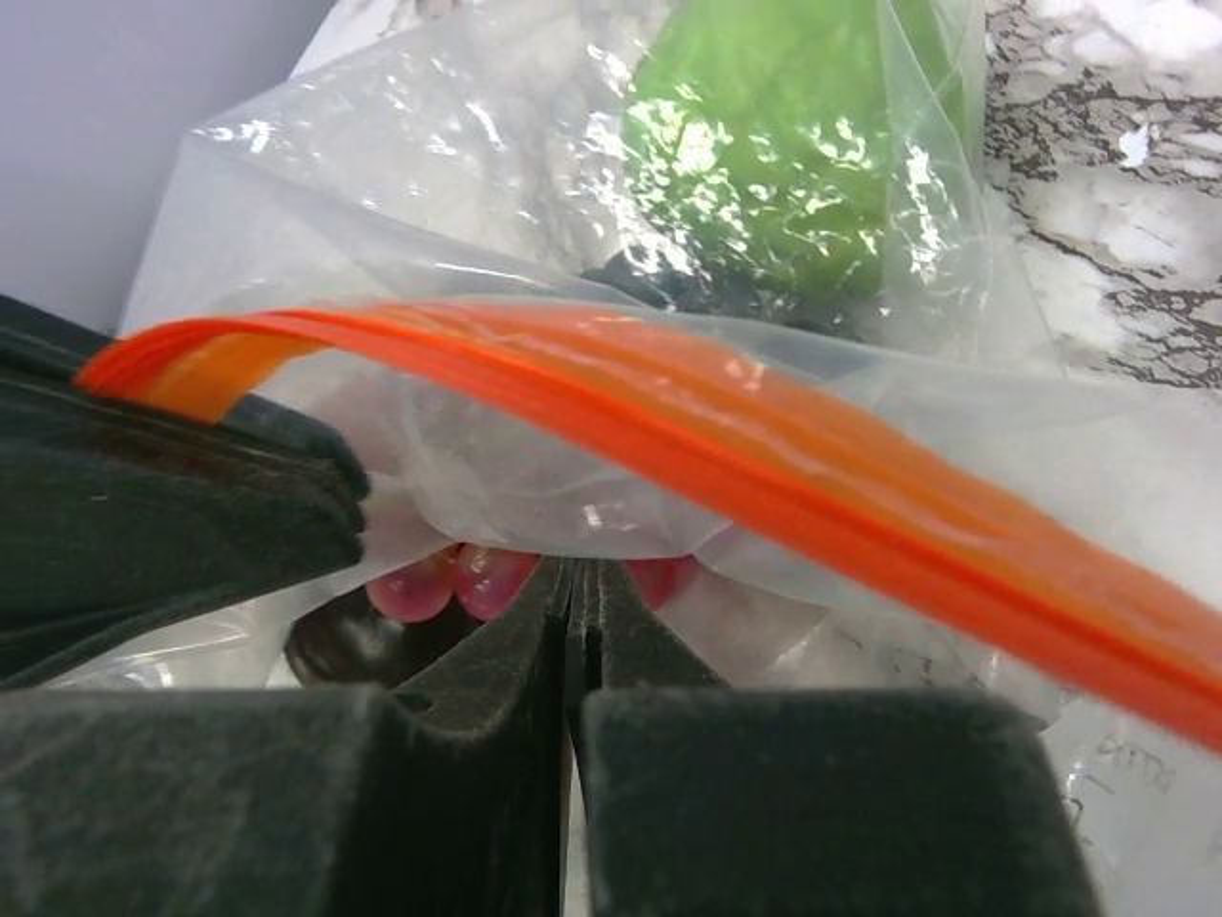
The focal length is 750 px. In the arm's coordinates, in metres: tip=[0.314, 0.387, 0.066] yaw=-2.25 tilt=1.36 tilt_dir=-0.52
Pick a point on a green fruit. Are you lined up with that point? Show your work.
Green fruit: at (757, 119)
Where the gripper would land if lowered vertically: (580, 554)
Error right in the image ≈ 0.053 m
Error up in the image ≈ 0.073 m
Image right, in the arm's axes = (cos(yaw), sin(yaw)) = (cos(-2.25), sin(-2.25)) = (-0.628, -0.778)
Image up, in the arm's axes = (-sin(yaw), cos(yaw)) = (0.778, -0.628)
Move = error right × image right + error up × image up = 0.053 × (-0.628, -0.778) + 0.073 × (0.778, -0.628) = (0.024, -0.087) m
Goal = tip + move = (0.314, 0.387) + (0.024, -0.087) = (0.338, 0.300) m
Distance to move = √(0.024² + (-0.087)²) = 0.090 m
Lined up (within 0.02 m)? 0.090 ≥ 0.02, so no
